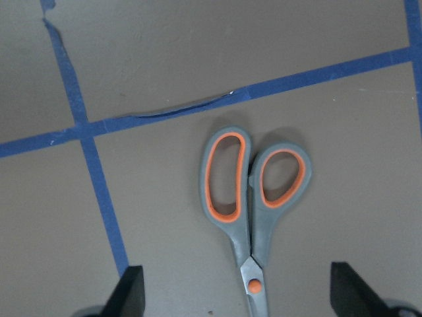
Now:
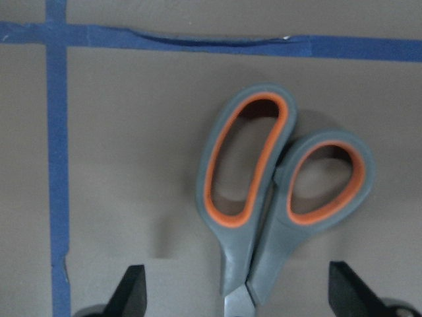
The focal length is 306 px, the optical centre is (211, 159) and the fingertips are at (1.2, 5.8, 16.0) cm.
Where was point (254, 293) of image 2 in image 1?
[258, 260]
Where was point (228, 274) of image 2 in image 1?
[238, 252]
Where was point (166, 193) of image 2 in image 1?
[183, 211]
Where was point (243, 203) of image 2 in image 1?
[235, 204]
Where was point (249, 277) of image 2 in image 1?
[252, 250]
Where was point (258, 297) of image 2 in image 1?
[261, 262]
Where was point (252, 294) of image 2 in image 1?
[257, 261]
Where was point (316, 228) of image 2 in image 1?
[284, 207]
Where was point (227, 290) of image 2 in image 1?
[240, 263]
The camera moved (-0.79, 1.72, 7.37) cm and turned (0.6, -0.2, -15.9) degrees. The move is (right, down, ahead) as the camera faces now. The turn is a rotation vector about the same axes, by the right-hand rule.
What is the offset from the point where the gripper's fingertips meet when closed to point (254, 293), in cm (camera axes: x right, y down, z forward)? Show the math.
Match in image 1: (258, 260)
Lens distortion: small
With the camera's turn undone = (258, 260) rotated by (-0.6, 0.2, 15.9) degrees = (229, 273)
Parallax in x = 229 - 254 = -25 px
Pixels from centre = 229 - 211 = 18 px
Depth = (focal length * move right - pixels from centre * move ahead) / parallax = (306 * (-0.79) - 18 * 7.37) / (-25) = (-241.74 - 132.66) / (-25) = -374.4 / (-25) = 15.0 cm
Right of the camera = (x - centre x) * depth / focal length = (254 - 211) * 15.0 / 306 = 2.1 cm
Down from the camera = (y - centre y) * depth / focal length = (293 - 159) * 15.0 / 306 = 6.6 cm
From the fingertips = (right, down, depth) - fingertips = (2.1, 6.6, 15.0) - (1.2, 5.8, 16.0) = (0.9, 0.8, -1.0) cm
Between the fingers? yes
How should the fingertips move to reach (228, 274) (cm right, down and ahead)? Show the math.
Match in image 1: (238, 252)
Lens distortion: small
With the camera's turn undone = (238, 252) rotated by (-0.6, 0.2, 15.9) degrees = (212, 259)
Parallax in x = 212 - 228 = -16 px
Pixels from centre = 212 - 211 = 1 px
Depth = (focal length * move right - pixels from centre * move ahead) / parallax = (306 * (-0.79) - 1 * 7.37) / (-16) = (-241.74 - 7.37) / (-16) = -249.11 / (-16) = 15.6 cm
Right of the camera = (x - centre x) * depth / focal length = (228 - 211) * 15.6 / 306 = 0.9 cm
Down from the camera = (y - centre y) * depth / focal length = (274 - 159) * 15.6 / 306 = 5.9 cm
From the fingertips = (right, down, depth) - fingertips = (0.9, 5.9, 15.6) - (1.2, 5.8, 16.0) = (-0.3, 0.1, -0.4) cm
Between the fingers? yes
